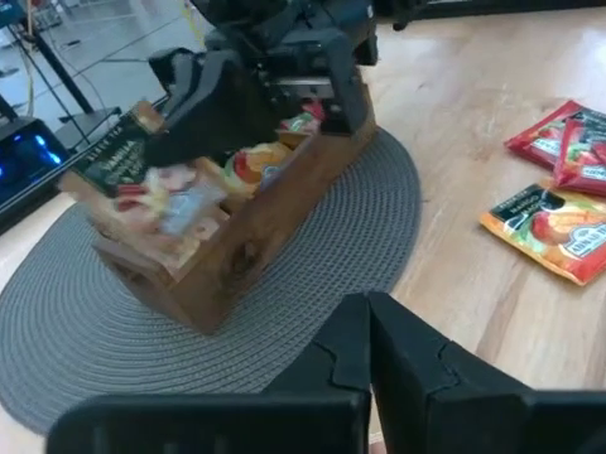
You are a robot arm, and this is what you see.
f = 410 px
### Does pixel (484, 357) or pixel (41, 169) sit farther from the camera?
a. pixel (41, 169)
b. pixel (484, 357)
a

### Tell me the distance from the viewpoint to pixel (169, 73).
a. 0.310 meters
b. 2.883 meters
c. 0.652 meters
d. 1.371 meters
a

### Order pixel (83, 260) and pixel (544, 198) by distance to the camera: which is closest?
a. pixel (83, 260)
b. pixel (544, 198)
b

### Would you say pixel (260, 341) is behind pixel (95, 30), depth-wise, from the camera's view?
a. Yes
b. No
b

